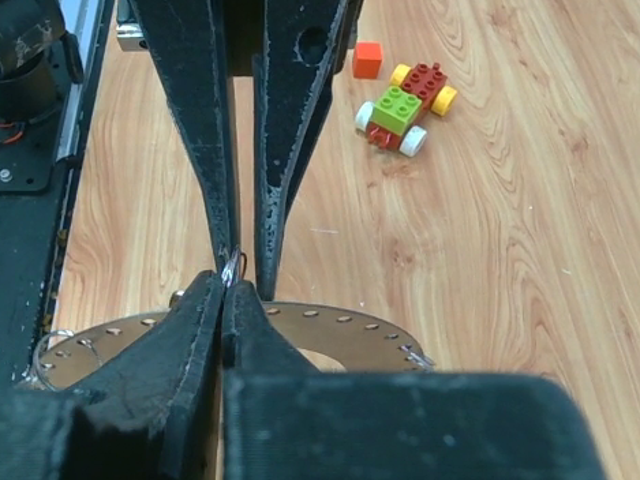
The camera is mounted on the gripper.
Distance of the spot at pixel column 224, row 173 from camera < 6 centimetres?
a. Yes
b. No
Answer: b
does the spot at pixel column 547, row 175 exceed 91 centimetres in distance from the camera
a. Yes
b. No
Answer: b
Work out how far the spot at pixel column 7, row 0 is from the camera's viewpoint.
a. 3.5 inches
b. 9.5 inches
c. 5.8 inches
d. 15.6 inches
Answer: d
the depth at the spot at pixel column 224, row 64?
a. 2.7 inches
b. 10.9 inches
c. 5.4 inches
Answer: c
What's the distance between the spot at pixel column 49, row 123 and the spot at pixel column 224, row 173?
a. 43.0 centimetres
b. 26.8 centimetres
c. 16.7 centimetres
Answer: a
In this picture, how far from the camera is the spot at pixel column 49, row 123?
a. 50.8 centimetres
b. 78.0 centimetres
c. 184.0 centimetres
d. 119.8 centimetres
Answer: a
